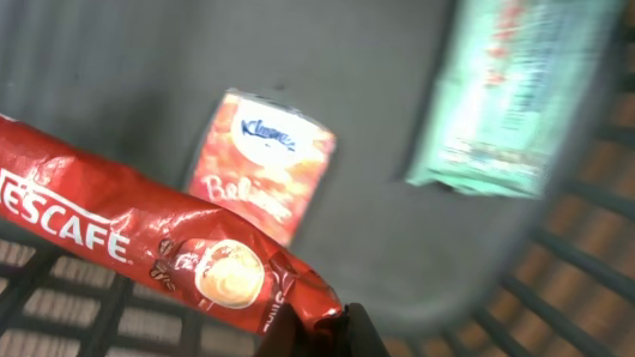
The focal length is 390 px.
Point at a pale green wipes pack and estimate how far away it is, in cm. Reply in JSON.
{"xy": [536, 19], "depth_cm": 17.6}
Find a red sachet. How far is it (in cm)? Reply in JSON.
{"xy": [176, 242], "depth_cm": 9.0}
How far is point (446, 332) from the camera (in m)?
0.256
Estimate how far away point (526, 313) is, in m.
0.230
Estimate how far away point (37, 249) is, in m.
0.177
